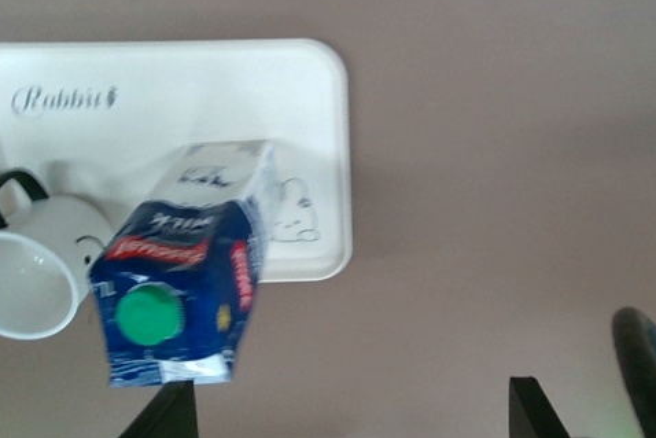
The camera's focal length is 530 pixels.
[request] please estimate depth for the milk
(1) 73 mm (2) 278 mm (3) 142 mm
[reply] 2
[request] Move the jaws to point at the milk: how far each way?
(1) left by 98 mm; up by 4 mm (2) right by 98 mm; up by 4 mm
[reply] 1
